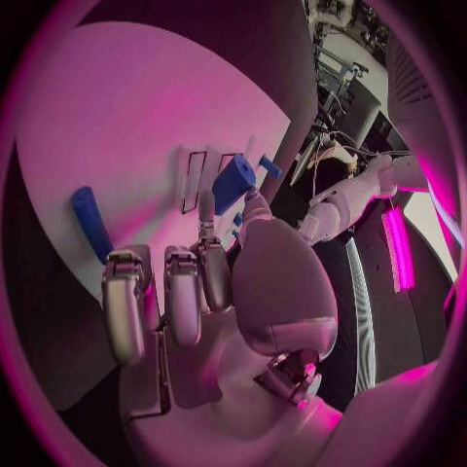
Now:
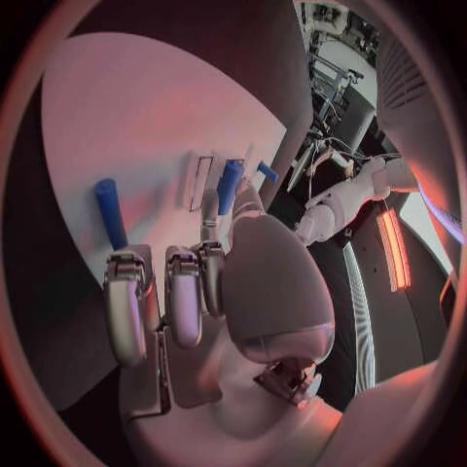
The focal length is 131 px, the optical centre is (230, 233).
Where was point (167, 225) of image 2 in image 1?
[161, 228]
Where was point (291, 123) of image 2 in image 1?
[295, 115]
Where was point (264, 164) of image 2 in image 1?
[266, 159]
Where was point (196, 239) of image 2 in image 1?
[192, 240]
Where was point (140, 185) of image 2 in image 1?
[126, 189]
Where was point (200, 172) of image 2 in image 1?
[193, 170]
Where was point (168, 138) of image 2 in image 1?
[155, 135]
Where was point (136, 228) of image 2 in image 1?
[126, 234]
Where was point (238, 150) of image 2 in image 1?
[237, 143]
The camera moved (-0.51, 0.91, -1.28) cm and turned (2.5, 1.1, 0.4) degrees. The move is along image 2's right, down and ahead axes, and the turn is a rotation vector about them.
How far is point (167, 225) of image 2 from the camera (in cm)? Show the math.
In image 1: (161, 228)
Lens distortion: too large to triangulate
Estimated depth ≈ 14.2 cm
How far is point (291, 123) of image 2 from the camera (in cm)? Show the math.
In image 1: (295, 115)
Lens distortion: too large to triangulate
Estimated depth ≈ 28.1 cm
